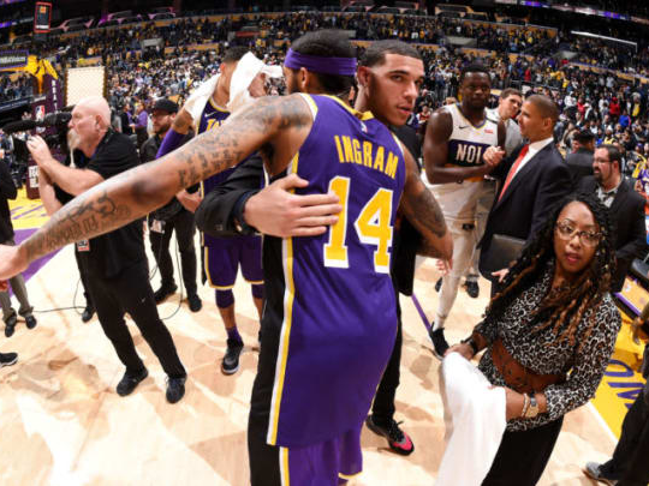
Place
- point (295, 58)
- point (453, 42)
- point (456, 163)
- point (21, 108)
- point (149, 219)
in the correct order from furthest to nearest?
1. point (453, 42)
2. point (21, 108)
3. point (149, 219)
4. point (456, 163)
5. point (295, 58)

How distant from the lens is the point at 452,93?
56.9 ft

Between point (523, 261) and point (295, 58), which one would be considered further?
point (523, 261)

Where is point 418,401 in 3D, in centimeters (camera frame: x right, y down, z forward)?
(65, 109, 352)

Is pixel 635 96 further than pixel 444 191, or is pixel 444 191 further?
pixel 635 96

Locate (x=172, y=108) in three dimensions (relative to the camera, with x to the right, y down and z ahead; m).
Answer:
(-1.47, -1.31, 5.12)

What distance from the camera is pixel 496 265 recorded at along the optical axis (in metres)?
3.21

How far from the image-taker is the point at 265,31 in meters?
33.0

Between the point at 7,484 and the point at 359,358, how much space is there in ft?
7.98

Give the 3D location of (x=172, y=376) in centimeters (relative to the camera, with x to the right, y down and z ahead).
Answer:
(-102, 90, 356)

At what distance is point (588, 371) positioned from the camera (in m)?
1.87

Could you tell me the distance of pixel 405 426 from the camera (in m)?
3.29

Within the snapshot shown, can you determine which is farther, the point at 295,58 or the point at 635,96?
the point at 635,96

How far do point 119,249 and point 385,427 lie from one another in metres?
1.89

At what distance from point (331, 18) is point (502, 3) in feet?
38.8

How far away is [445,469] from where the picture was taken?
6.48 ft

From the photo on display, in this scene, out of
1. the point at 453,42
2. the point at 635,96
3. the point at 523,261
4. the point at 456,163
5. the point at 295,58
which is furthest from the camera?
the point at 453,42

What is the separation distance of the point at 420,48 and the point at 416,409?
95.2 ft

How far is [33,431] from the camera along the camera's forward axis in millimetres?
3292

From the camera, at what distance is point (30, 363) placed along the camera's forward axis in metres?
4.06

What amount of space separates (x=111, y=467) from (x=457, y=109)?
3.30m

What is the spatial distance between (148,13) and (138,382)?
4094 cm

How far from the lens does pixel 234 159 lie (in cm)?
135
